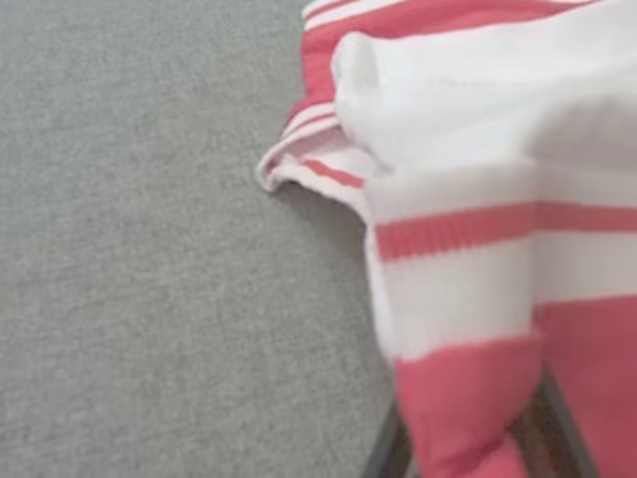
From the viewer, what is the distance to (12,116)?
0.821 feet

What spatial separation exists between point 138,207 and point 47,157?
0.04 metres

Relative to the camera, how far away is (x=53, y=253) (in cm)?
20.2

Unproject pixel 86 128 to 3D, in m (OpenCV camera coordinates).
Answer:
(-0.062, -0.030, 0.242)

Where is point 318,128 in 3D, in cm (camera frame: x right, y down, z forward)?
(0.1, -2.5, 19.2)

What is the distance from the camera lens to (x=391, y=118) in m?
0.16

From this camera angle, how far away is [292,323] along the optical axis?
0.18 meters

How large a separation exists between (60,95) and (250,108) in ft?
0.19

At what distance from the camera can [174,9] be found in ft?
1.00

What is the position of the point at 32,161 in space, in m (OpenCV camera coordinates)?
(-0.073, -0.020, 0.231)

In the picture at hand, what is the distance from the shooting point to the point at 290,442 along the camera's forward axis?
0.15 m

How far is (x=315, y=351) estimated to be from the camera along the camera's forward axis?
0.17m

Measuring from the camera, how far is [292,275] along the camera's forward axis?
0.19m

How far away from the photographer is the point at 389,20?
241 mm
